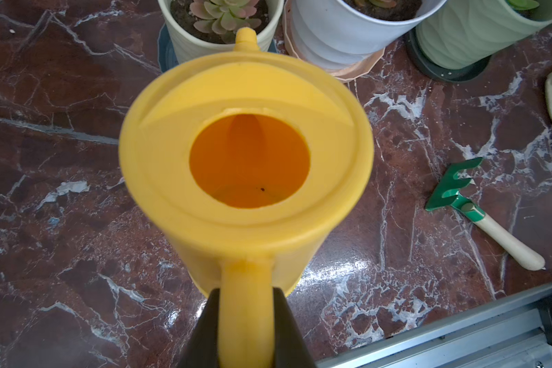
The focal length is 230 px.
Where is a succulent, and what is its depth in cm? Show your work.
Pixel: (223, 8)
Edges: (191, 3), (256, 3)
Span in the image = 256 - 191 = 65 px
Actual span ≈ 5.7 cm
Distance = focal length × actual span / span in the image = 230 × 5.7 / 65 = 20.2 cm
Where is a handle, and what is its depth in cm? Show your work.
Pixel: (245, 321)
Edges: (218, 318), (273, 318)
Span in the image = 273 - 218 = 55 px
Actual span ≈ 1.5 cm
Distance = focal length × actual span / span in the image = 230 × 1.5 / 55 = 6.3 cm
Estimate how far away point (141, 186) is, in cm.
7.0
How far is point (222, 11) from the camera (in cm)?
19.7
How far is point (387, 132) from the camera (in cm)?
30.3
